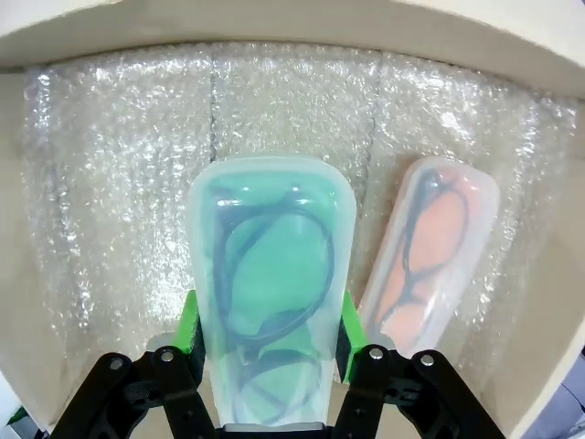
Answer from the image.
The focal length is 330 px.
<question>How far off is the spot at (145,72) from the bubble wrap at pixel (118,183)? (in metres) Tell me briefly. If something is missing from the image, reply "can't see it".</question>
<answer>roughly 0.071m</answer>
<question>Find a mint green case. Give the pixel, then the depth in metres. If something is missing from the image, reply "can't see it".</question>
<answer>(270,284), 0.115m</answer>
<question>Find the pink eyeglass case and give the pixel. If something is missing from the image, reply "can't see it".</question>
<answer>(430,248)</answer>
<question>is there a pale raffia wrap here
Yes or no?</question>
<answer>No</answer>
